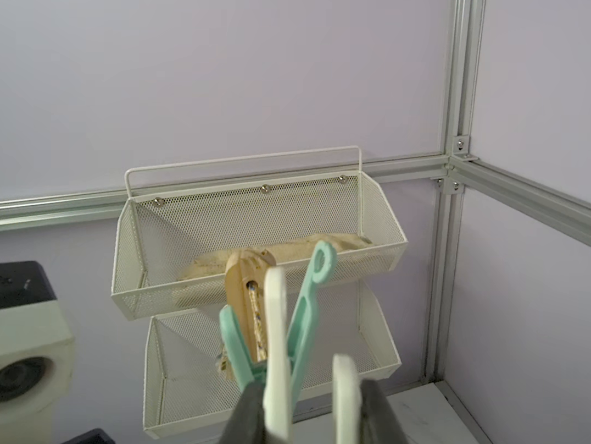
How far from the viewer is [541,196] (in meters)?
0.43

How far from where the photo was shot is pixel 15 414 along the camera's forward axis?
13.5cm

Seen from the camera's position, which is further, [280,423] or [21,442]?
[21,442]

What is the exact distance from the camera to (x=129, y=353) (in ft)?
1.92

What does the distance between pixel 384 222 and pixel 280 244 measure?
156mm

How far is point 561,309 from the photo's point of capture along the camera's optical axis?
0.45 m

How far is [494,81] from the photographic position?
0.50 meters

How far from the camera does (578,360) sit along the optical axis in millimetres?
437

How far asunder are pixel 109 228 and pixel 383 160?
0.40m

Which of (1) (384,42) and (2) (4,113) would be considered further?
(1) (384,42)

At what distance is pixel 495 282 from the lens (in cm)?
55.6

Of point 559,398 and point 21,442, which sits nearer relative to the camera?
point 21,442

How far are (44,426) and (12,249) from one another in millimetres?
421

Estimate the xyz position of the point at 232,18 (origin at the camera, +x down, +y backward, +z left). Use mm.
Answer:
(-241, -452, 80)

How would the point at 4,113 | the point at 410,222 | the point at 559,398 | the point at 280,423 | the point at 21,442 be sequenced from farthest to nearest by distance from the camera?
the point at 410,222 → the point at 559,398 → the point at 4,113 → the point at 21,442 → the point at 280,423

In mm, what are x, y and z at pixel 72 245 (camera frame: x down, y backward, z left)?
(27, -505, 295)

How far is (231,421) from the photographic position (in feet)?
0.28

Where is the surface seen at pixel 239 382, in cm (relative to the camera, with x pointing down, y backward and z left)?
(5.3, -13.9, 2.0)

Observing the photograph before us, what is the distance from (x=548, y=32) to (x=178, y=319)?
0.59 m

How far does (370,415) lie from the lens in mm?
82

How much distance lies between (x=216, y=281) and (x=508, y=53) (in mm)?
462

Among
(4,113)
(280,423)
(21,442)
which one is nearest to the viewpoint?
(280,423)
